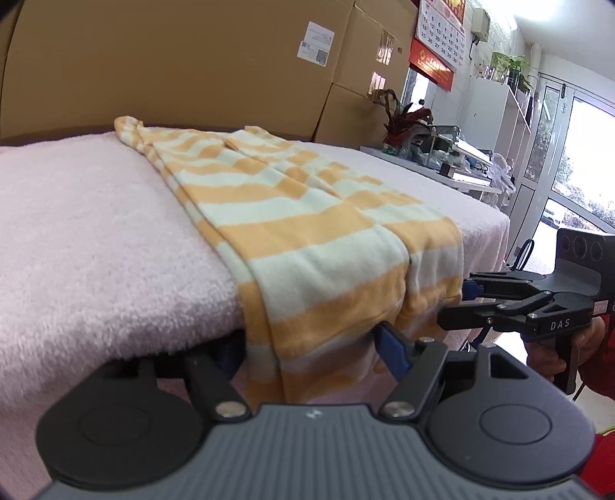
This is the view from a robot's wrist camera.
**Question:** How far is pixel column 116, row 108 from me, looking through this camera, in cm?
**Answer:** Somewhere near 33.2 cm.

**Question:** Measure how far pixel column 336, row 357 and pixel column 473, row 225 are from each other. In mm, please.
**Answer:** Roughly 241 mm.

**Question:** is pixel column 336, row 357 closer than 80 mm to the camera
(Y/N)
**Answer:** N

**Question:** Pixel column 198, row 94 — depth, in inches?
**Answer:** Roughly 16.3 in.

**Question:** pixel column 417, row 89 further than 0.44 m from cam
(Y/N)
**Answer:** Y

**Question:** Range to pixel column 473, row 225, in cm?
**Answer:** I'd say 28.3 cm.

